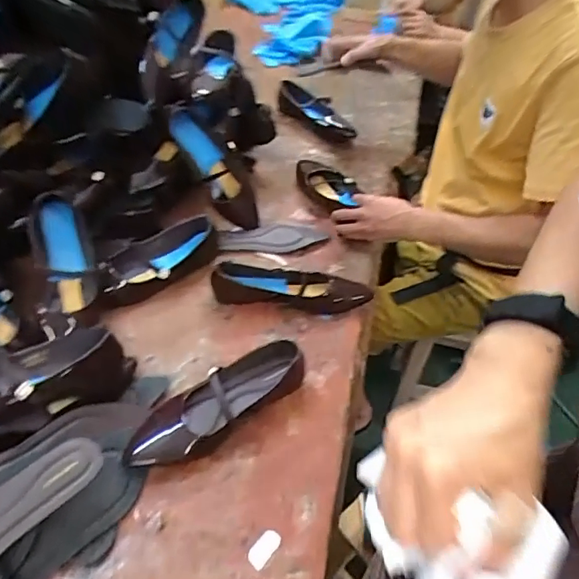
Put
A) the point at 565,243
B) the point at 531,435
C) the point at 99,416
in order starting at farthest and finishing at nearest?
the point at 99,416 > the point at 565,243 > the point at 531,435

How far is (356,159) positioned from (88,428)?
81.4 centimetres

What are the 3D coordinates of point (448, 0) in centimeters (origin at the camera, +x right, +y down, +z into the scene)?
(52.2, -94.6, 161.8)

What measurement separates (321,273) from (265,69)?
84.3cm

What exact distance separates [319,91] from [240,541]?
107.8 cm

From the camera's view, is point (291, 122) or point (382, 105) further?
point (382, 105)

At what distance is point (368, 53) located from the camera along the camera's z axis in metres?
1.03

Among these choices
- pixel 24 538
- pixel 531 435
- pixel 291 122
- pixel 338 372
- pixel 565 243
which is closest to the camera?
pixel 531 435

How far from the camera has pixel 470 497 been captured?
25.5 cm

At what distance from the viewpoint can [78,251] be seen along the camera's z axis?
758 millimetres

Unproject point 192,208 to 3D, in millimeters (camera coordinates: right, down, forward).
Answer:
(-177, -149, 908)

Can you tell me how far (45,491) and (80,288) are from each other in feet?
1.05

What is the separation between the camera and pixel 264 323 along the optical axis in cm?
80.1

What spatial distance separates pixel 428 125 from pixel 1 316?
1.26 m

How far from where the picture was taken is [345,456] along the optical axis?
2.198 feet

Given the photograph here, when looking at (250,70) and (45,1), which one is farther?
(250,70)

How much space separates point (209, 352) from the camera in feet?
2.48

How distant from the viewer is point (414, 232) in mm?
840

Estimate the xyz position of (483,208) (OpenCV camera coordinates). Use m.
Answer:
(0.337, -0.140, 0.858)

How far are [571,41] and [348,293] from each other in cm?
45.3

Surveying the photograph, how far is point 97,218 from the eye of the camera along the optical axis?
2.826 feet

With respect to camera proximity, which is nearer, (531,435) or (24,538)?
(531,435)

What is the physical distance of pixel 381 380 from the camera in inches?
61.33
